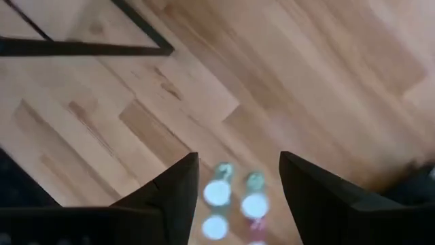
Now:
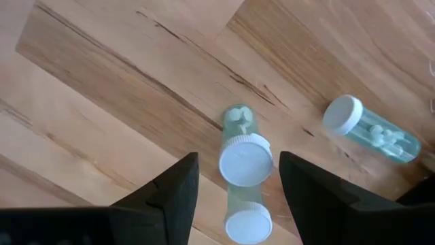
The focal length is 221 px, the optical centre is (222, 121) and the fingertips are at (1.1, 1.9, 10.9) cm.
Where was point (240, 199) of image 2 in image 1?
[211, 212]
